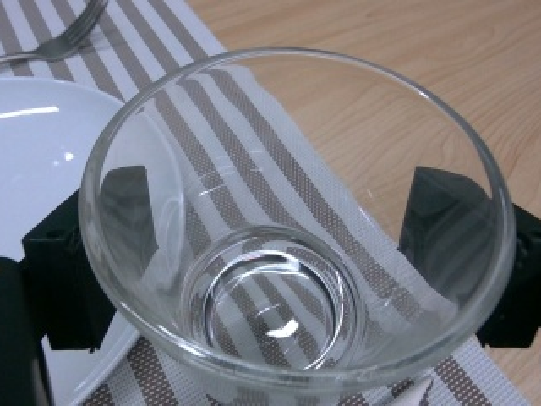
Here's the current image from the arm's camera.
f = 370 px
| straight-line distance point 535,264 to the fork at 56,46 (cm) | 30 |
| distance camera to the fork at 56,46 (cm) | 26 |
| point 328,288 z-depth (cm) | 16 |
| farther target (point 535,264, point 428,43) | point 428,43 |
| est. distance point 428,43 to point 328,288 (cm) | 23 |
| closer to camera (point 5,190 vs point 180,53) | point 5,190 |
